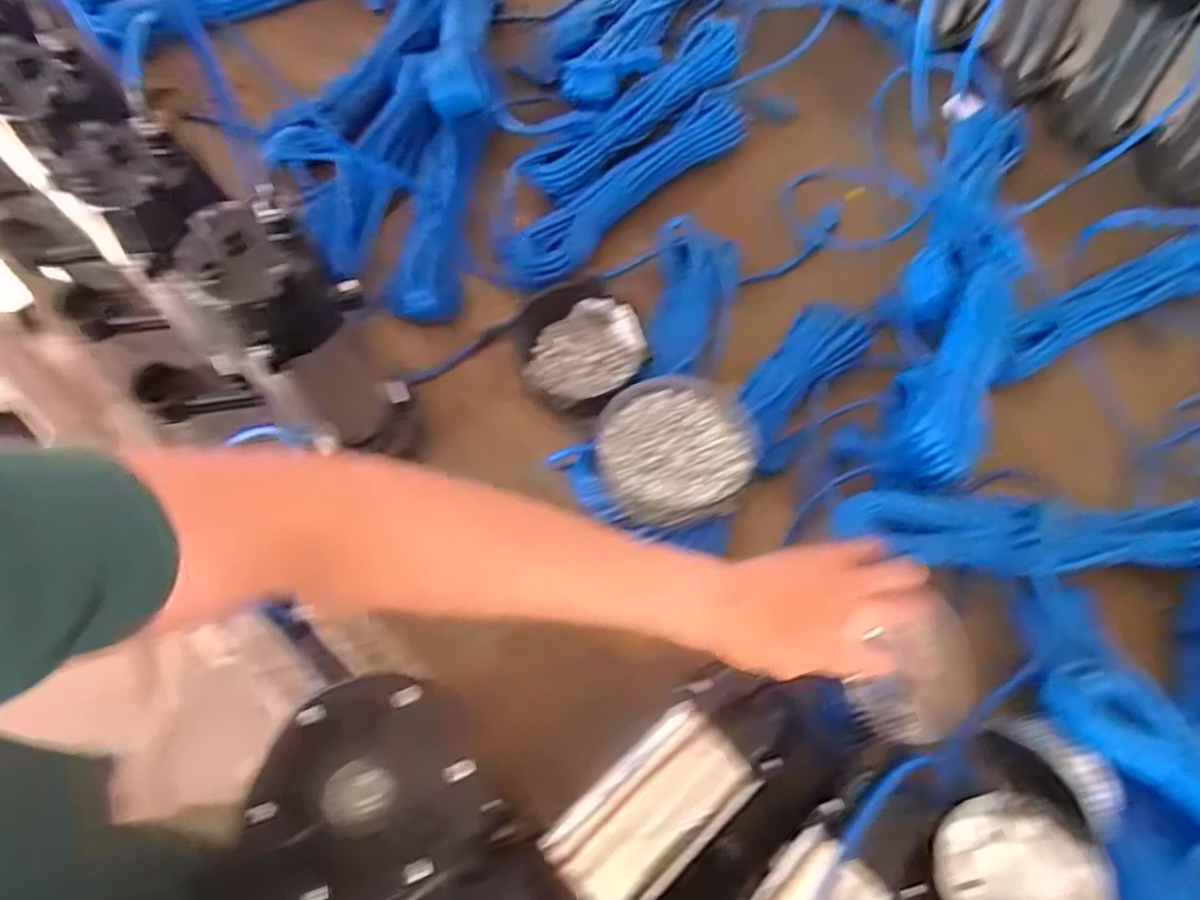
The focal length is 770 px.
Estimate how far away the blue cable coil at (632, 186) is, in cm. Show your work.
Opposite edges: (506, 277), (744, 112)
Real span: about 33.0 cm
Span in pixels = sqrt((744 - 506)^2 + (277 - 112)^2) = 290 px
Distance from the camera = focal length * real span / span in pixels = 770 * 33.0 / 290 = 87.6 cm
